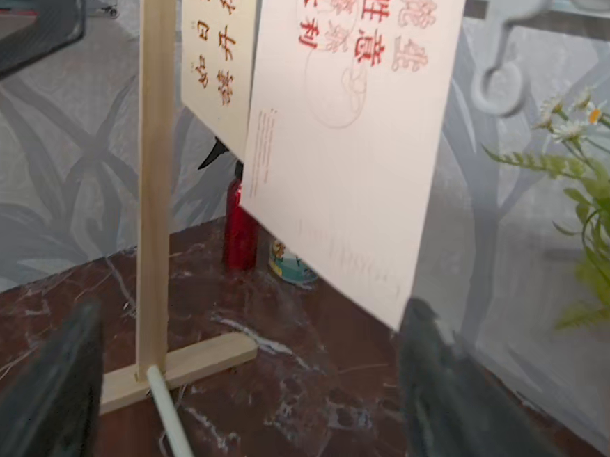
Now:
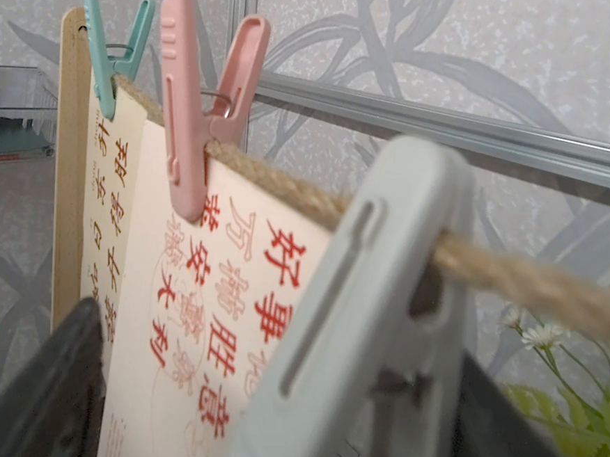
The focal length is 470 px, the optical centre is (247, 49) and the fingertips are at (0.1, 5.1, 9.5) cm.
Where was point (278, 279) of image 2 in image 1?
out of view
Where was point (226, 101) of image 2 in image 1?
out of view
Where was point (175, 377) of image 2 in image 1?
[328, 48]
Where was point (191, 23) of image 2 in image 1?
out of view
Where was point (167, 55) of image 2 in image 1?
out of view
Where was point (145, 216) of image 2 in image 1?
out of view
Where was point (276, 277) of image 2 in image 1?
out of view
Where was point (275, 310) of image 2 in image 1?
out of view
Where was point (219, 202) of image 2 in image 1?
out of view
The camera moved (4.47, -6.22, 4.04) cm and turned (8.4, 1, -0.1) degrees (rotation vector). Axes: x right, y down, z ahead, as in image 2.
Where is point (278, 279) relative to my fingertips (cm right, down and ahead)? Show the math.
In image 1: out of view, so can't triangulate
Depth ≈ 10.9 cm
Right of the camera ≈ 0.7 cm
Down from the camera ≈ 5.0 cm
From the fingertips = (right, down, depth) − fingertips = (0.7, 5.0, 10.9) − (0.1, 5.1, 9.5) = (0.6, -0.1, 1.4) cm
Between the fingers? maybe
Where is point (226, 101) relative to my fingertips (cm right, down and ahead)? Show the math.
In image 1: out of view, so can't triangulate
Depth ≈ 14.2 cm
Right of the camera = (x − centre x) × depth ÷ focal length = (226 − 247) × 14.2 ÷ 470 = -0.6 cm
Down from the camera = (y − centre y) × depth ÷ focal length = (101 − 49) × 14.2 ÷ 470 = 1.6 cm
From the fingertips = (right, down, depth) − fingertips = (-0.6, 1.6, 14.2) − (0.1, 5.1, 9.5) = (-0.7, -3.5, 4.7) cm
Between the fingers? no
